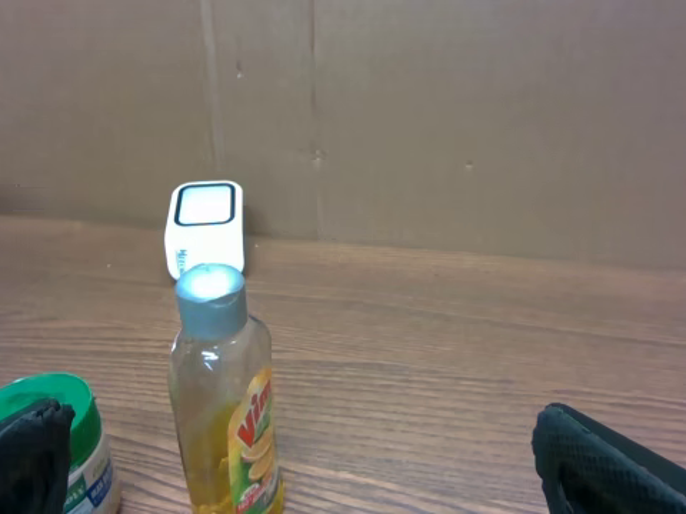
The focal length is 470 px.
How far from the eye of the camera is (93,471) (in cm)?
24.3

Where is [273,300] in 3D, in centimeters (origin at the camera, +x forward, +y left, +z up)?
(50.9, 7.7, -4.8)

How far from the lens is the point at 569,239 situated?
0.58 m

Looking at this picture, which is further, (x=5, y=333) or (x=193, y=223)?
(x=193, y=223)

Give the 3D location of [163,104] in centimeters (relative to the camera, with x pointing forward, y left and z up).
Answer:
(62.6, 24.9, 21.2)

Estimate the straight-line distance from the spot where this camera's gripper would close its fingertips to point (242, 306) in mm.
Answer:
122

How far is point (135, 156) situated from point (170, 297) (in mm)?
279

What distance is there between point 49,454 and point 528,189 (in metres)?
0.57

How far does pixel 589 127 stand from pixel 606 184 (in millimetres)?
71

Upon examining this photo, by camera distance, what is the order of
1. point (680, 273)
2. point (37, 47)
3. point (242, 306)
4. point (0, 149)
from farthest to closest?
point (0, 149) > point (37, 47) > point (680, 273) > point (242, 306)

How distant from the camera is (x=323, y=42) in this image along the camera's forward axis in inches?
21.51

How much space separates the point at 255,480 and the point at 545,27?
0.51m

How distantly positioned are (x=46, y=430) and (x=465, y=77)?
0.54m

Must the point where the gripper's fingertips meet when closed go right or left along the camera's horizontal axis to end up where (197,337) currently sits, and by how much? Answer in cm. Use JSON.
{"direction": "left", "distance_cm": 5.9}

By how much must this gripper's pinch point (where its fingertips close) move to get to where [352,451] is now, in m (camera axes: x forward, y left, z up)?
(0.228, -0.012, -0.101)

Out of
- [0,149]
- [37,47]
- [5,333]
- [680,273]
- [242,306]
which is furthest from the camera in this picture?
[0,149]

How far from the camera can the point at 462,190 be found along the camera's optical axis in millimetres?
587

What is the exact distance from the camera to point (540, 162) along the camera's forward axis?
1.810 feet

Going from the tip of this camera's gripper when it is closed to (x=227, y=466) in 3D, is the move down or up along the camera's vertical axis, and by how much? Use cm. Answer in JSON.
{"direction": "down", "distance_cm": 7.0}

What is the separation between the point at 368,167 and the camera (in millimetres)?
600

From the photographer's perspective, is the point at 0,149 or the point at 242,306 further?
the point at 0,149

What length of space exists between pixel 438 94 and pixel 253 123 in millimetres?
238

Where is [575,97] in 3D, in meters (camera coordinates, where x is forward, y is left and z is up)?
(0.516, -0.251, 0.173)

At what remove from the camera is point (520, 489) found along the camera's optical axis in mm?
300

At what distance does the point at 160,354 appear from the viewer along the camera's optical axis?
41.7cm

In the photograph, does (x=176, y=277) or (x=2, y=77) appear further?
(x=2, y=77)

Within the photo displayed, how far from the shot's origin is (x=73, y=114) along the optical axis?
666 millimetres
